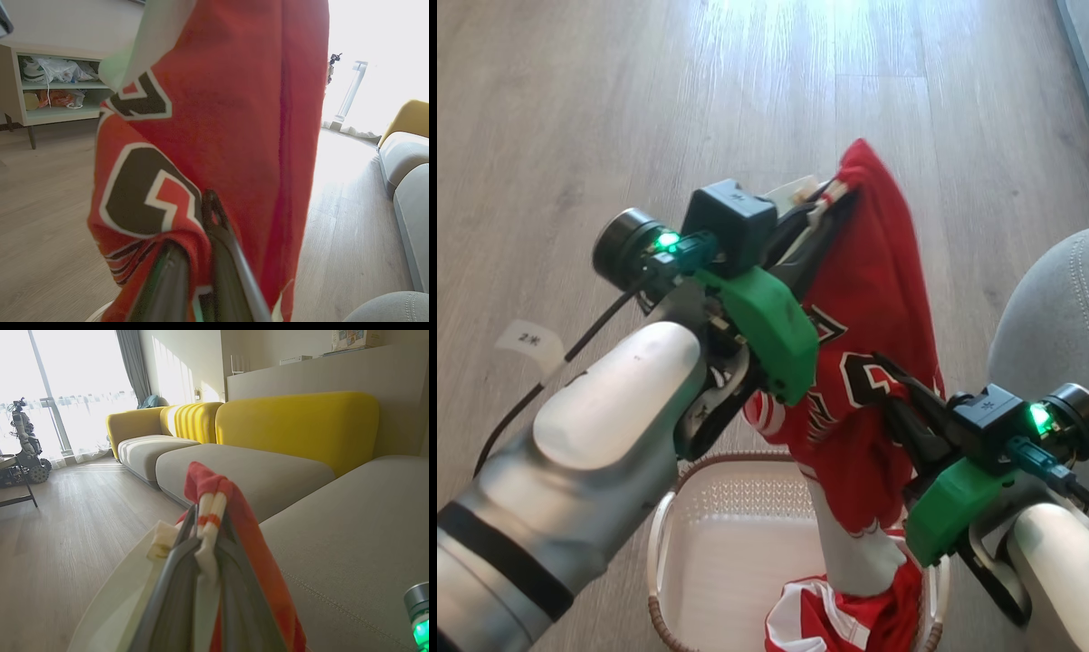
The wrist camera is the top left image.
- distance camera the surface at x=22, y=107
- About 115.9 cm.
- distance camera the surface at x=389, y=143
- About 218.8 cm.
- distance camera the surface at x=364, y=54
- About 338.2 cm.
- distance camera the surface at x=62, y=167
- About 111.1 cm.
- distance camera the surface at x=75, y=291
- About 57.6 cm.
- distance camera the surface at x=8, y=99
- About 119.4 cm.
